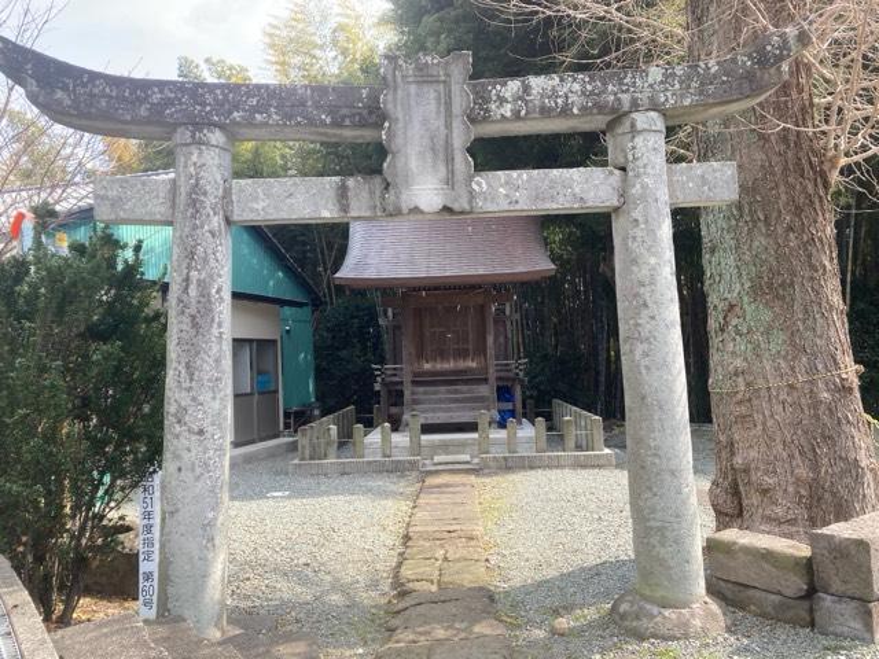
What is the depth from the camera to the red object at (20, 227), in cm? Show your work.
Edges: (19, 210), (19, 240)
Physical span across the line of sight ≈ 30.5 cm
Apparent span = 240 − 210 = 30 px
Focal length ≈ 640 px
Distance from the camera = focal length × physical span ÷ apparent span = 640 × 30.5 ÷ 30 = 650.7 cm
